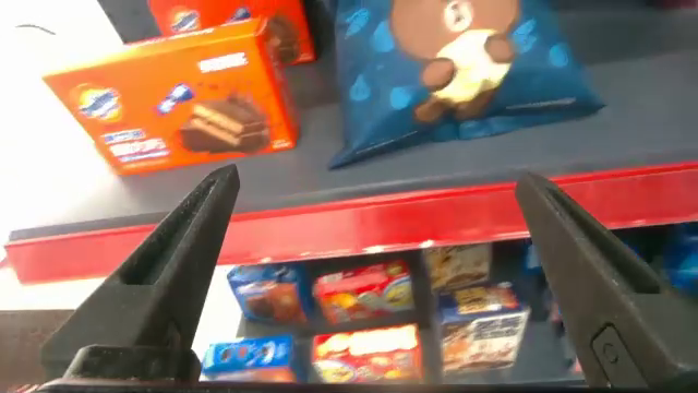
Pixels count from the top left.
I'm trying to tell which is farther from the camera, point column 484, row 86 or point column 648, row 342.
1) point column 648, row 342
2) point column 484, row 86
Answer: 2
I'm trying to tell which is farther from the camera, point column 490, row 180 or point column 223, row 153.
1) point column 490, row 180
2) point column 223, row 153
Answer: 2
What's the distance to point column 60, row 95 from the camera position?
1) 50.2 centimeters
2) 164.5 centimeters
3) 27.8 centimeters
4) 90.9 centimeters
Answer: 3
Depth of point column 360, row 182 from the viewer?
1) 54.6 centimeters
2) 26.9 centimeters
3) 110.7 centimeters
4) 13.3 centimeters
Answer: 2
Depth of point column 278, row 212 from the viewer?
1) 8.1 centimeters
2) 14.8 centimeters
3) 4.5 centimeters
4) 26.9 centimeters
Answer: 4
